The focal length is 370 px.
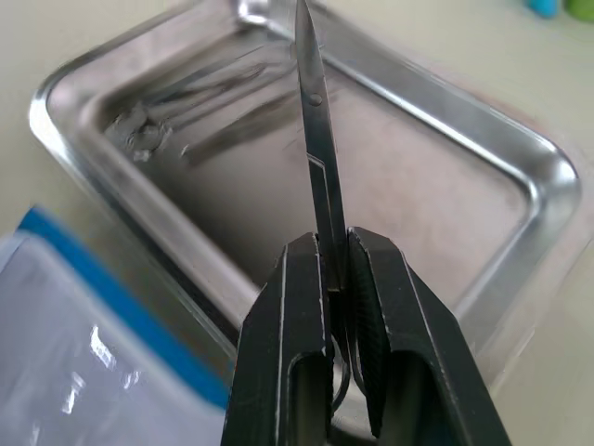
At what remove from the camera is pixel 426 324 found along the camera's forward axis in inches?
2.41

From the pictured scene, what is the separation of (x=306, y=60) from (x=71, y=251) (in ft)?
0.410

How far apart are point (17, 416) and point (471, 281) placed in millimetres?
224

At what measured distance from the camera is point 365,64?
0.859ft

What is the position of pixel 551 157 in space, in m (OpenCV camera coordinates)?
(0.156, -0.038, 0.219)

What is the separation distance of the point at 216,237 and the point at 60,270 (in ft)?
0.232

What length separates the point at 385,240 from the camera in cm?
8.1

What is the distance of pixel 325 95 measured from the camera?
107 mm

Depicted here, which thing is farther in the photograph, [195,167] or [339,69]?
[339,69]

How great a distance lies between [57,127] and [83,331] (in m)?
0.125

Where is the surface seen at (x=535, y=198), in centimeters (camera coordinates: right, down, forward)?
(14.9, -1.3, 22.4)

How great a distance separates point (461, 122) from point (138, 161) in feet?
0.681

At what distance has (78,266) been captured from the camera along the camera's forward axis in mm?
152

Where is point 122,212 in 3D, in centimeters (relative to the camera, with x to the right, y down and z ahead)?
(-9.1, -0.4, 19.2)

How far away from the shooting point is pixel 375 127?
0.810 ft

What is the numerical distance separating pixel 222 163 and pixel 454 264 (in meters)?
0.146

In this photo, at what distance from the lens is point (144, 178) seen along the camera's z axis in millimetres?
210

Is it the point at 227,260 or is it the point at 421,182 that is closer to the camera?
the point at 227,260

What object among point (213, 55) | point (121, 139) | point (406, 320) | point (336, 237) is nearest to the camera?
point (406, 320)

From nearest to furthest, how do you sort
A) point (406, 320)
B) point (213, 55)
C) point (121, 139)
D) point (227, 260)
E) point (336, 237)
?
point (406, 320)
point (336, 237)
point (227, 260)
point (121, 139)
point (213, 55)

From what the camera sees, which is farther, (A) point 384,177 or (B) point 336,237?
(A) point 384,177

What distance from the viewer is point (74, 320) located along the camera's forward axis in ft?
0.508

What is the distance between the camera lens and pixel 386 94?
25.9 centimetres
